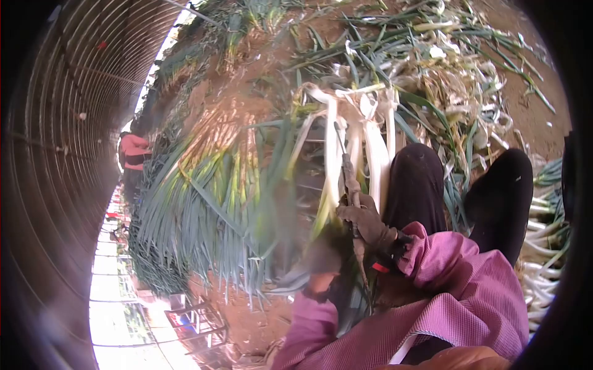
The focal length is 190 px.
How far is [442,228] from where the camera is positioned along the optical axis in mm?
302

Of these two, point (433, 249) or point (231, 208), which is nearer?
point (433, 249)

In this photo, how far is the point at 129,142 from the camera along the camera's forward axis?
2002mm

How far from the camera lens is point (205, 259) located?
0.807 meters

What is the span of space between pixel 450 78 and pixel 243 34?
1.961m

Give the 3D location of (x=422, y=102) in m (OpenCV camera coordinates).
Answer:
(0.437, -0.256, 0.464)

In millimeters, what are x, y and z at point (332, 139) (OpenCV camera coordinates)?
(112, -104, 469)

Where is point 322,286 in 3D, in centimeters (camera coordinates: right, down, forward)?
(7.4, 23.2, 36.4)

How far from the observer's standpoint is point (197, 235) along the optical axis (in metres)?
0.783

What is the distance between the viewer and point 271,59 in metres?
1.382

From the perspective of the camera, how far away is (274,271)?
63.8 centimetres

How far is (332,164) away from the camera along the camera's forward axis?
1.523 feet

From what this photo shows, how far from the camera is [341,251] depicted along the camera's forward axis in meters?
0.400

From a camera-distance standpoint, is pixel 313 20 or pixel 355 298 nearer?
pixel 355 298

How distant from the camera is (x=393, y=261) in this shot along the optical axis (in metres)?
0.293

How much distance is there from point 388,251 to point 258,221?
18.96 inches

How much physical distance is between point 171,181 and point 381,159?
884mm

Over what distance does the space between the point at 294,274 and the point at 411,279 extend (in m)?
0.356

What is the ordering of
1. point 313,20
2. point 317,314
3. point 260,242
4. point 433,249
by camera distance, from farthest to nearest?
point 313,20 → point 260,242 → point 317,314 → point 433,249

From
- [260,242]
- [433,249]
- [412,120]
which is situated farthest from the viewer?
[260,242]

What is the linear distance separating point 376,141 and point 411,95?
0.269 metres

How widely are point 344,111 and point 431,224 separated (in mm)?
392
